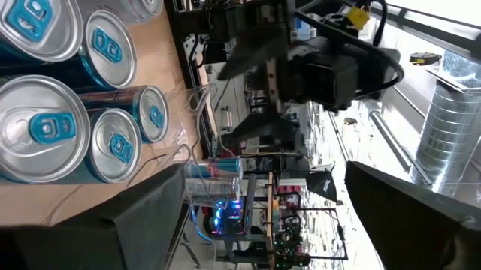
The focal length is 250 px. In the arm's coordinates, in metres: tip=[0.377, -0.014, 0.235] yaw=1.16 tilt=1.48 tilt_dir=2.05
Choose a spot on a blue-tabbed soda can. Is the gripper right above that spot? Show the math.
Blue-tabbed soda can: at (109, 166)
Going straight down, the gripper lands at: (56, 185)
Error right in the image ~ 0.032 m
Error up in the image ~ 0.025 m
Image right, in the arm's axes = (cos(yaw), sin(yaw)) = (cos(1.16), sin(1.16)) = (0.399, 0.917)
Image up, in the arm's axes = (-sin(yaw), cos(yaw)) = (-0.917, 0.399)
Move = error right * image right + error up * image up = 0.032 * (0.399, 0.917) + 0.025 * (-0.917, 0.399) = (-0.010, 0.039) m
New position = tip + move = (0.377, -0.014) + (-0.010, 0.039) = (0.367, 0.025) m
Length of the move = sqrt((-0.010)**2 + 0.039**2) = 0.040 m
Lined up (within 0.02 m)? 0.040 >= 0.02, so no
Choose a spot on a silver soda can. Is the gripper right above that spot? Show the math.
Silver soda can: at (136, 11)
Going straight down, the gripper lands at: (56, 185)
Error right in the image ~ 0.031 m
Error up in the image ~ 0.195 m
Image right, in the arm's axes = (cos(yaw), sin(yaw)) = (cos(1.16), sin(1.16)) = (0.399, 0.917)
Image up, in the arm's axes = (-sin(yaw), cos(yaw)) = (-0.917, 0.399)
Move = error right * image right + error up * image up = 0.031 * (0.399, 0.917) + 0.195 * (-0.917, 0.399) = (-0.166, 0.106) m
New position = tip + move = (0.377, -0.014) + (-0.166, 0.106) = (0.211, 0.092) m
Length of the move = sqrt((-0.166)**2 + 0.106**2) = 0.197 m
Lined up (within 0.02 m)? 0.197 >= 0.02, so no
